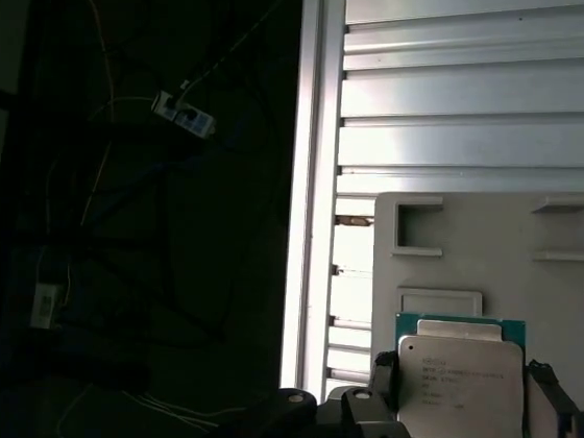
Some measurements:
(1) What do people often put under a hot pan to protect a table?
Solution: A trivet
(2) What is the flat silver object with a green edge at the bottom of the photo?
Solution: It is a computer processor.
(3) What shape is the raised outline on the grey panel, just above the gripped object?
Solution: It is a rectangle.
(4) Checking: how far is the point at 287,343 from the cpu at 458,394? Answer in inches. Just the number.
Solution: 7.7
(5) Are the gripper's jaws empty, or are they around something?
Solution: The jaws are around a flat, silver-topped object.
